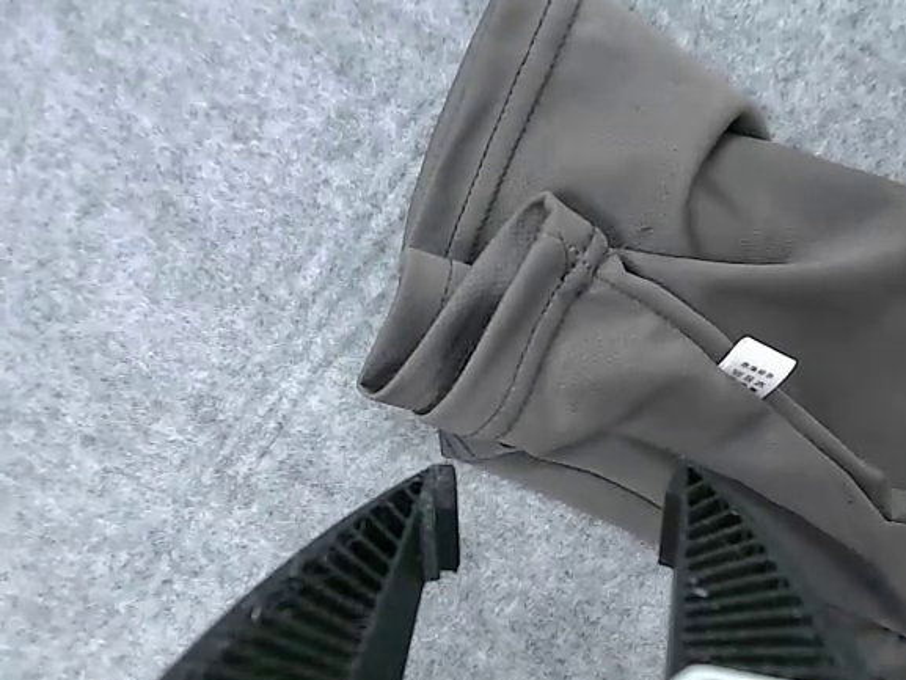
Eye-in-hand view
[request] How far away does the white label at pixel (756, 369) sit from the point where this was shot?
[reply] 17.7 cm
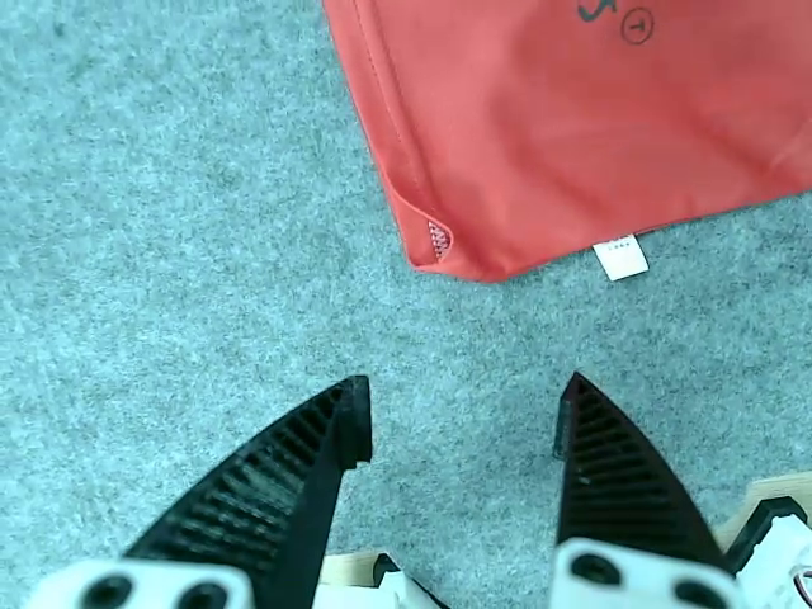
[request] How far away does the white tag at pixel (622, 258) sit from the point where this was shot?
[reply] 22.0 cm
